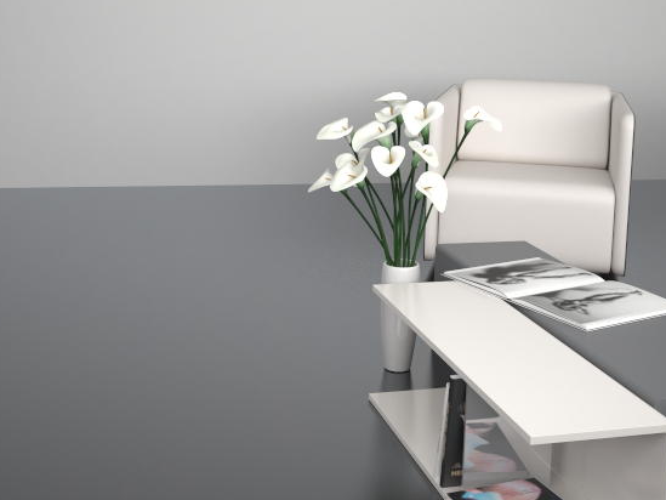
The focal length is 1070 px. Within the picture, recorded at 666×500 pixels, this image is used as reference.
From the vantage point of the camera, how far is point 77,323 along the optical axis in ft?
11.4

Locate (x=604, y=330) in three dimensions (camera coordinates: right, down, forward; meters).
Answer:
(0.63, 0.19, 2.52)

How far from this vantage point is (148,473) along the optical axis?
8.11 feet

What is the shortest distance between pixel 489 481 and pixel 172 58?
3.69 metres

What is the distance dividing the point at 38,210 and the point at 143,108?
0.86 metres

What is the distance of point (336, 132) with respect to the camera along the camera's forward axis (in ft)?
9.62

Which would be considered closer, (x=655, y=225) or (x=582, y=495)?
(x=582, y=495)

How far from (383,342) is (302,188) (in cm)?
271

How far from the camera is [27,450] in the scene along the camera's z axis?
2.57 metres

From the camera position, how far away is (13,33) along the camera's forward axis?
5.34 metres

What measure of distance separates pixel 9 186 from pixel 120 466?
3.36 metres

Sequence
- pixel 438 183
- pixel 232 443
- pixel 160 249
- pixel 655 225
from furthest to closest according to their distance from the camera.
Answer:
pixel 655 225 > pixel 160 249 > pixel 438 183 > pixel 232 443

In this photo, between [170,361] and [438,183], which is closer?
[438,183]

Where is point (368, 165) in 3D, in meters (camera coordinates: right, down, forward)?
(0.20, -0.47, 5.92)

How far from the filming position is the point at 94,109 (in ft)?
18.1

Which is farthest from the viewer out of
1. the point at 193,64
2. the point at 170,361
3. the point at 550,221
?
the point at 193,64

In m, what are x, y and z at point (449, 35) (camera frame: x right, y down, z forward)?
(0.65, -1.19, 5.83)

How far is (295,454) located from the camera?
2.59 m

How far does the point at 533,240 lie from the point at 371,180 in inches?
80.5

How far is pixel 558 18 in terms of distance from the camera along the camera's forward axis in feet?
19.5

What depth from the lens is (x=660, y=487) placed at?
2061 millimetres

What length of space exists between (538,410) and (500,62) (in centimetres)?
415

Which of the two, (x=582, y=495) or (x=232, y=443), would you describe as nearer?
(x=582, y=495)
